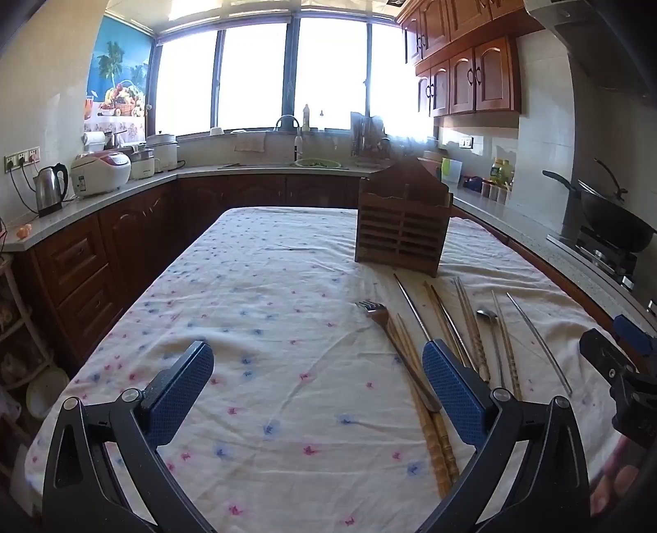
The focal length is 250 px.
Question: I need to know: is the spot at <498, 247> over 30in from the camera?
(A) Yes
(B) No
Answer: (B) No

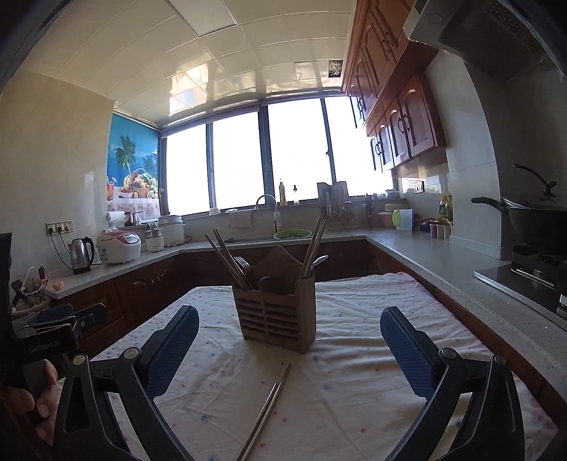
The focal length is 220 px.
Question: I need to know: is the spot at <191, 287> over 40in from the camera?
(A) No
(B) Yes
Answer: (B) Yes

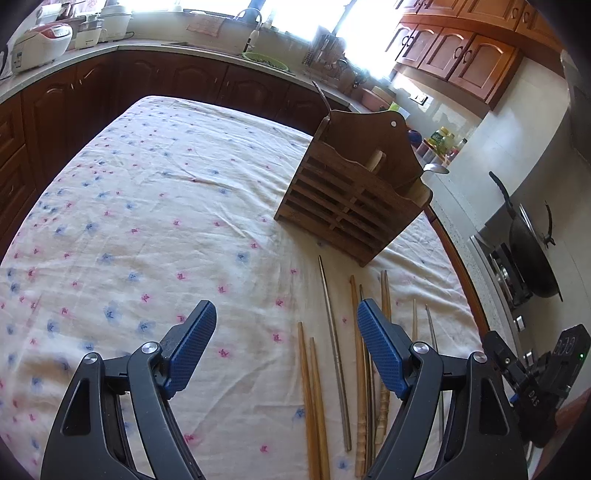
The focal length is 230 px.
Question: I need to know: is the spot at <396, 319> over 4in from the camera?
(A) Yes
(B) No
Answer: (A) Yes

